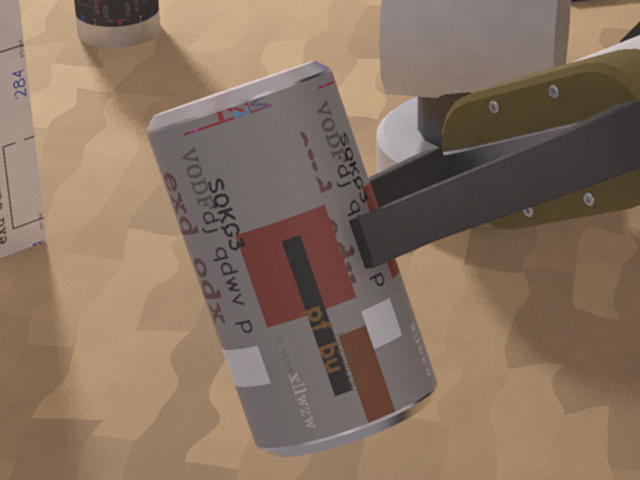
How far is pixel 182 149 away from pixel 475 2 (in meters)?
0.416

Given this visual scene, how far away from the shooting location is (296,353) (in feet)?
2.104

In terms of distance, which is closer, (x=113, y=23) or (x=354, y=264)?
(x=354, y=264)

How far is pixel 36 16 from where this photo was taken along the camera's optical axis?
4.400 feet

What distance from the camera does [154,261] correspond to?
1.049m

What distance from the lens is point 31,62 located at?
127.6 cm

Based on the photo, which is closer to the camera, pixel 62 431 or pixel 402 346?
pixel 402 346

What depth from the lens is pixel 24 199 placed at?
105.0cm

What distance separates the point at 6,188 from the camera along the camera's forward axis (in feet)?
3.413

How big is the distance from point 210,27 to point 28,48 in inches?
4.79

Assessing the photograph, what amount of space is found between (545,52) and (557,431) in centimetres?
21.9

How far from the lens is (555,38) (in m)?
1.023

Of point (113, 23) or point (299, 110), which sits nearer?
point (299, 110)

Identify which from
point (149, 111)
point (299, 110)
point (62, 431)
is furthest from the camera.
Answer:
point (149, 111)

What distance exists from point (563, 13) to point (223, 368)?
0.899 ft

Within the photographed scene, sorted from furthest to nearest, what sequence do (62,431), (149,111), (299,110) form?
(149,111)
(62,431)
(299,110)

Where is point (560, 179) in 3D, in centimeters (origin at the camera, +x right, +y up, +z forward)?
(8.2, 2.1, 66.9)

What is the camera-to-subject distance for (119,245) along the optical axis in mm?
1065

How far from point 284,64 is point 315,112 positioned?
0.624m

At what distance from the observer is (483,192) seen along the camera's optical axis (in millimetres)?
660

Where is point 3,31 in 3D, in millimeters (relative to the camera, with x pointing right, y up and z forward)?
(-161, 106, 1001)

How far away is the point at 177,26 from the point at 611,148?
67.9 cm

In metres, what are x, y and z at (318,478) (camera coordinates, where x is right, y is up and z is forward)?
(-0.001, -0.106, 0.879)
